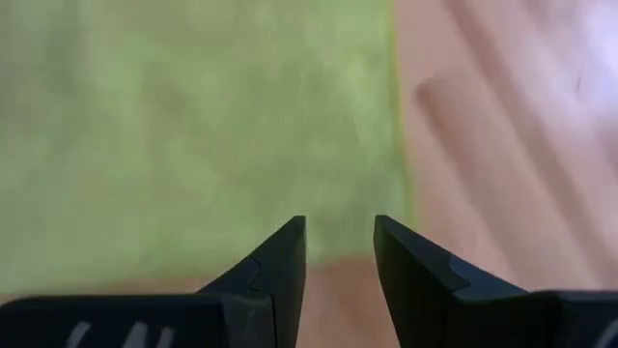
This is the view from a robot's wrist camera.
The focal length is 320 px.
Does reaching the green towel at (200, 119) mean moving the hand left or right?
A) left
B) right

A

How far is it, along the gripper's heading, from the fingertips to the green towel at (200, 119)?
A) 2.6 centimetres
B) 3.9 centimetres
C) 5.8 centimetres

C

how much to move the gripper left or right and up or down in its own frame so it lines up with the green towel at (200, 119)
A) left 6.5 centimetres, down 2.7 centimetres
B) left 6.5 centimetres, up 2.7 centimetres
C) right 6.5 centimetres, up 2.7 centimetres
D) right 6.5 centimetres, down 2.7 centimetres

B

